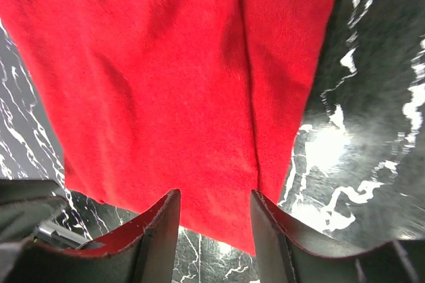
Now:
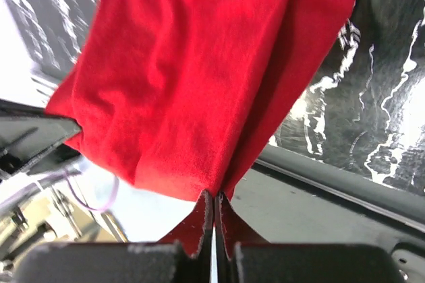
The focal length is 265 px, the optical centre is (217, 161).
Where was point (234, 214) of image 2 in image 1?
on the gripper
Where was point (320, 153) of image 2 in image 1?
out of view
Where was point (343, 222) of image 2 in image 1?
out of view
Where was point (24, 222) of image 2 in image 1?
out of view
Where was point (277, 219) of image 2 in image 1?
out of view
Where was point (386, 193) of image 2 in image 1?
out of view
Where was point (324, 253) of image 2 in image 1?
on the gripper
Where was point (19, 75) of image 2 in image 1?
out of view
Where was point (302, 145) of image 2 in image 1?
out of view
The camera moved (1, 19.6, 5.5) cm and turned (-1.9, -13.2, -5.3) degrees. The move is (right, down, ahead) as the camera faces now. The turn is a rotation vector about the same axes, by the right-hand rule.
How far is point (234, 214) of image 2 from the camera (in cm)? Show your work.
Same point in image 1: it moves with the camera, so can't triangulate
Depth ≈ 10.5 cm
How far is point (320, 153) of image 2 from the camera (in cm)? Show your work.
Same point in image 1: out of view, so can't triangulate
Depth ≈ 25.7 cm
